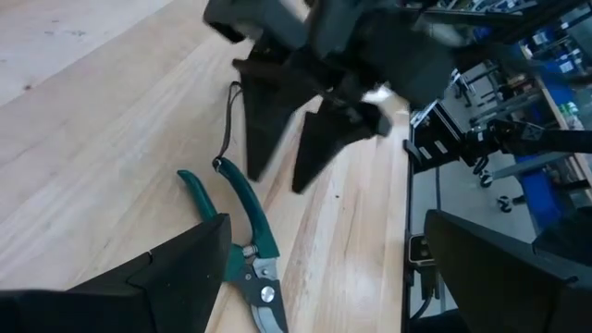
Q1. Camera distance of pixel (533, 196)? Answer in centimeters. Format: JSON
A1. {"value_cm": 305.6}

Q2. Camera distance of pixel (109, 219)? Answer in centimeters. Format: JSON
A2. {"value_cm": 19.6}

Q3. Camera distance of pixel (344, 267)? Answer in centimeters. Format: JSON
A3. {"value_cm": 33.0}

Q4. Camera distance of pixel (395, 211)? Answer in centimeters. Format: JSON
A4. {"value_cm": 44.9}

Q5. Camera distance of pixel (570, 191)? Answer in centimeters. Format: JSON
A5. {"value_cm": 288.8}

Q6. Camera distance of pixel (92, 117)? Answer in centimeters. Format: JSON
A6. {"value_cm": 21.3}

